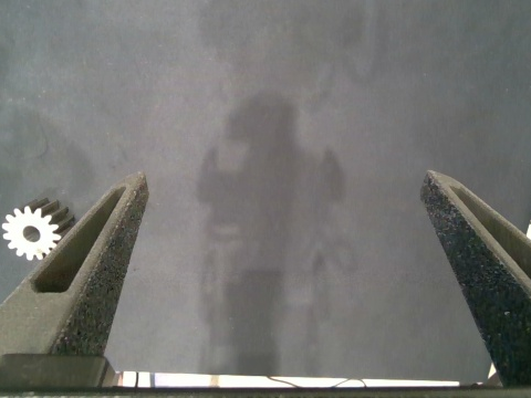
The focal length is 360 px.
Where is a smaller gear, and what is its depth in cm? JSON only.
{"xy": [39, 224], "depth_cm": 31.2}
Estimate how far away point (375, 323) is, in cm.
37.2
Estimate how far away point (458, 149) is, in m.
0.32
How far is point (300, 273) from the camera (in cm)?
35.7
